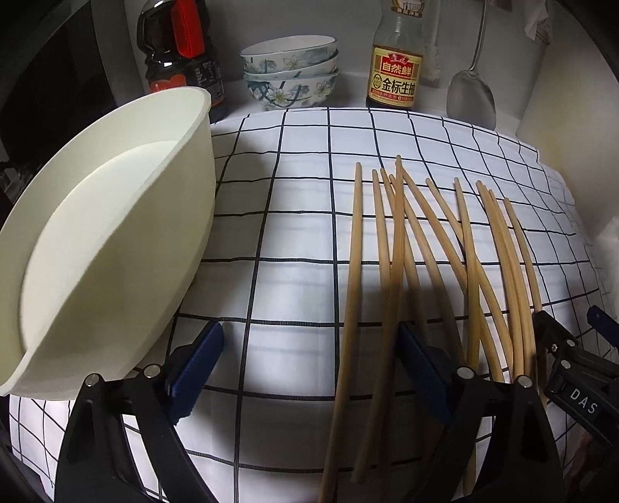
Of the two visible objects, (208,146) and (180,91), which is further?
(180,91)

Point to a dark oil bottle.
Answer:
(180, 57)

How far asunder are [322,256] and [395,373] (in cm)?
8.1

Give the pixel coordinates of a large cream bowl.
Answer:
(100,240)

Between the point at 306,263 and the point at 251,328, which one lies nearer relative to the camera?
the point at 251,328

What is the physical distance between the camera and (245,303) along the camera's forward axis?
0.128m

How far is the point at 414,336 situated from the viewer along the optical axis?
0.312ft

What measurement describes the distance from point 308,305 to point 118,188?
20.1 cm

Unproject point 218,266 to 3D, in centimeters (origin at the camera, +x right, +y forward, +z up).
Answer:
(-5.7, 14.2, -0.5)

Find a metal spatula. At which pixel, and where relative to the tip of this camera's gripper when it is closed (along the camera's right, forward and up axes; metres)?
[469, 93], offset (0.218, 0.077, 0.259)

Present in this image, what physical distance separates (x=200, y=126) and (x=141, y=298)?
0.266ft

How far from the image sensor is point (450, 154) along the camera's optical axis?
210 mm

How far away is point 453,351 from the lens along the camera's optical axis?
0.357 ft

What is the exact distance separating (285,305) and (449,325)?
3.80 inches

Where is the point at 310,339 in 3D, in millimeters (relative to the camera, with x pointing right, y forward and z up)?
(0, 118, -42)

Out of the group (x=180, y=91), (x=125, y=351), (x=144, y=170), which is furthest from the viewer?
(x=144, y=170)

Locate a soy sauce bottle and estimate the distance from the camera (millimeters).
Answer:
(395,65), 196 millimeters

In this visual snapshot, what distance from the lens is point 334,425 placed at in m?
0.092

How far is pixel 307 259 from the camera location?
14.4 centimetres

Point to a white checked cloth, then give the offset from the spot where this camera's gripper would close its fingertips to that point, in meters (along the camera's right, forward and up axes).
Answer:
(293, 240), offset (-0.010, 0.021, 0.047)

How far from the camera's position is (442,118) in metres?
0.222

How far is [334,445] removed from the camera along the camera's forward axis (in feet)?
0.283
